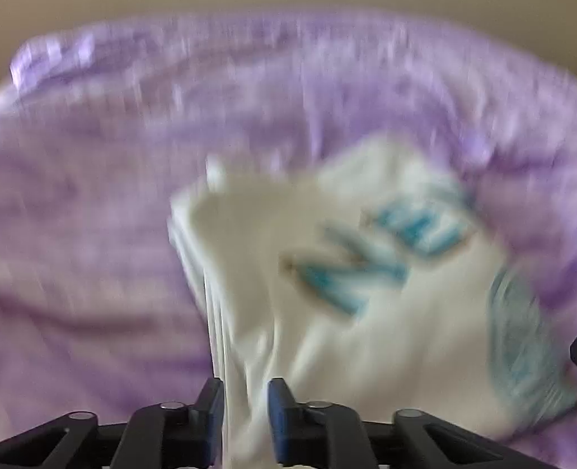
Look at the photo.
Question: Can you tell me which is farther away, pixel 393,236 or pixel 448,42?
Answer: Pixel 448,42.

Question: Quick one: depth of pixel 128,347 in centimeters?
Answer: Around 23.5 cm.

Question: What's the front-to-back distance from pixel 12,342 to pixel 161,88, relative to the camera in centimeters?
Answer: Around 38.5 cm.

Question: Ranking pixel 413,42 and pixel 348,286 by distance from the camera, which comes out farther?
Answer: Pixel 413,42.

